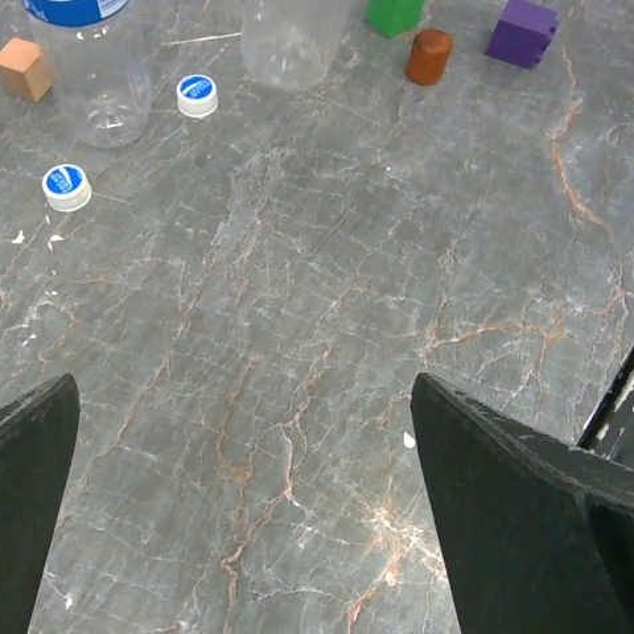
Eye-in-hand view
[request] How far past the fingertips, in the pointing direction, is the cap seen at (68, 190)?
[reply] about 22.8 centimeters
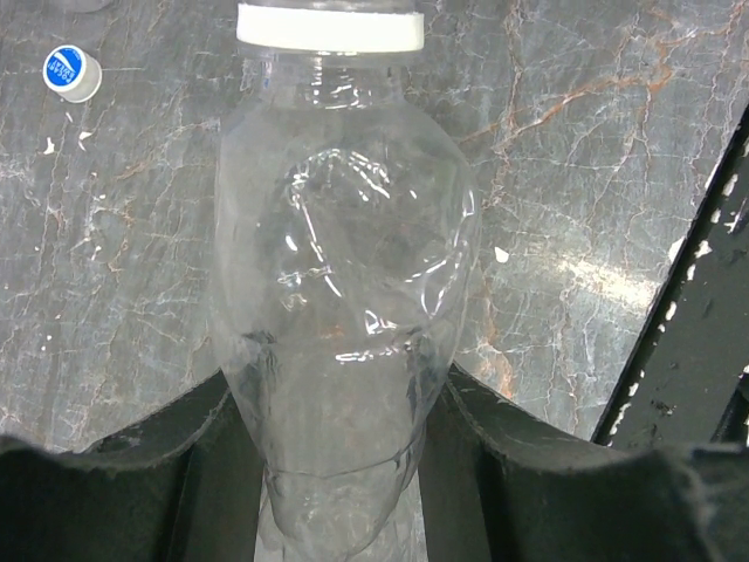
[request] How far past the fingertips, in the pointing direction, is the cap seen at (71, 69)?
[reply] about 20.8 centimeters
